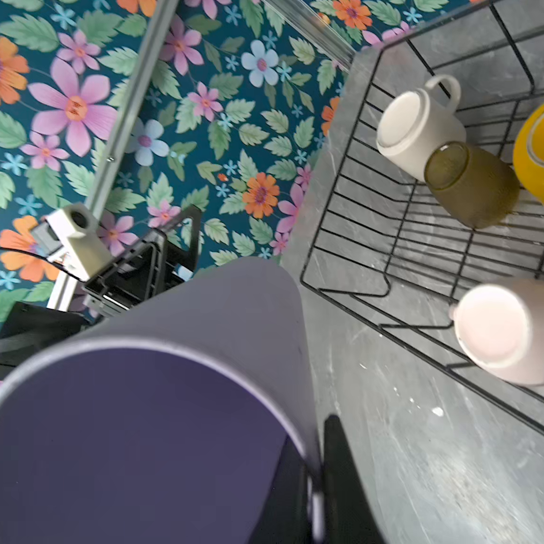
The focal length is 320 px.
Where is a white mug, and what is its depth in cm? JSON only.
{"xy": [419, 124], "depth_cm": 36.6}
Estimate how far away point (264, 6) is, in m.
0.684
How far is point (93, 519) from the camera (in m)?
0.089
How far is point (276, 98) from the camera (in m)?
0.740
